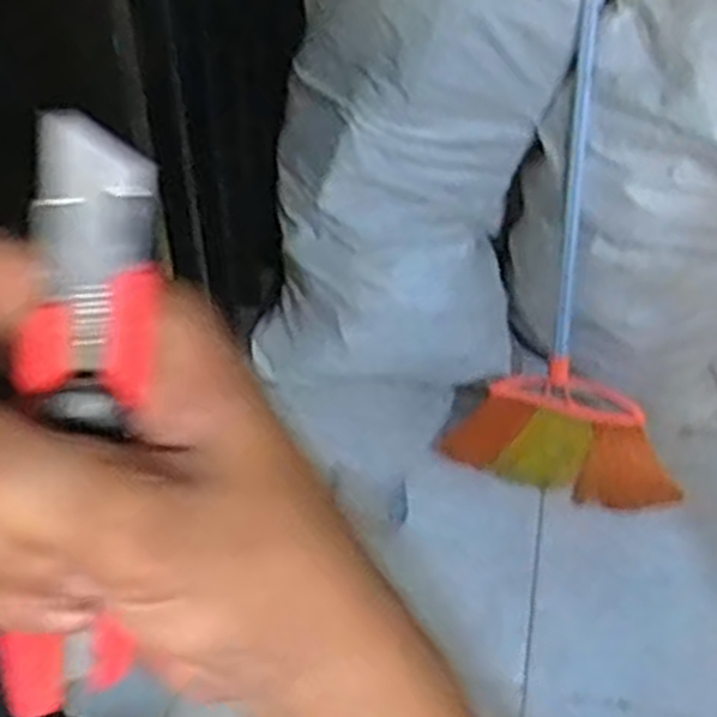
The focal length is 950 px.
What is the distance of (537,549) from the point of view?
4.187ft

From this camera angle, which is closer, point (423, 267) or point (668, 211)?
point (668, 211)

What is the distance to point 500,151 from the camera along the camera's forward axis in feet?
4.276

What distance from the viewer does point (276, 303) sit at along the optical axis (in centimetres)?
151.2

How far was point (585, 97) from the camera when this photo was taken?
3.791ft

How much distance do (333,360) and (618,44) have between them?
61.1cm

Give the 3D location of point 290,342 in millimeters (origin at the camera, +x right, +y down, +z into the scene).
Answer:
(-103, -25, 1463)

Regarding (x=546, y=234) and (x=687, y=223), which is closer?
(x=687, y=223)

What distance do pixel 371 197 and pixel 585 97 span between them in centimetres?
33.4

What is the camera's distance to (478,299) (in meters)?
1.426

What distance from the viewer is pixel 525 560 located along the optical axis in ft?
4.133

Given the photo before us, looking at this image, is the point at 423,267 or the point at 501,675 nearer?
the point at 501,675

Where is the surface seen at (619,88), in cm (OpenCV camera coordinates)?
(31.4, -32.6, 111.9)

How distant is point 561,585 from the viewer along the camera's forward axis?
1.246m

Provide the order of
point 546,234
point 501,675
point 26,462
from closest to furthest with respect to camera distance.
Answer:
point 26,462 < point 501,675 < point 546,234

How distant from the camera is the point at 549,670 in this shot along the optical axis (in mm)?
1136

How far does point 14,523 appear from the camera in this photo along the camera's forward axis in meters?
0.195

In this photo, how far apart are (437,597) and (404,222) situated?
52.7cm

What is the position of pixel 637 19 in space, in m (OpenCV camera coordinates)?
(0.330, -0.402, 1.098)

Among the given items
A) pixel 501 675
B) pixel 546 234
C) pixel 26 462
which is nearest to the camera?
pixel 26 462

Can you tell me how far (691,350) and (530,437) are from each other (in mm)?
284

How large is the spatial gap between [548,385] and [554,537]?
21.2cm

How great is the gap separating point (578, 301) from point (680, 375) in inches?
7.98
